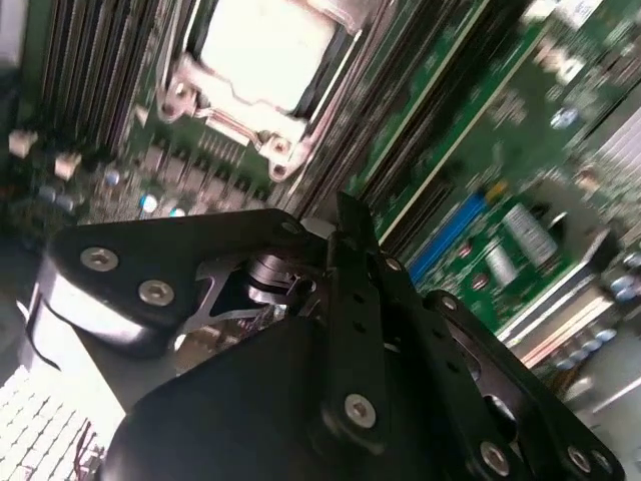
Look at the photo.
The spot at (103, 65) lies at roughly 17 centimetres from the camera.
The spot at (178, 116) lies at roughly 18 centimetres from the camera.
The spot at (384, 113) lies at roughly 17 centimetres from the camera.
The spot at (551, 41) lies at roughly 15 centimetres from the camera.
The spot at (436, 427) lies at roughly 7 centimetres from the camera.
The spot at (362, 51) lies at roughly 16 centimetres from the camera.
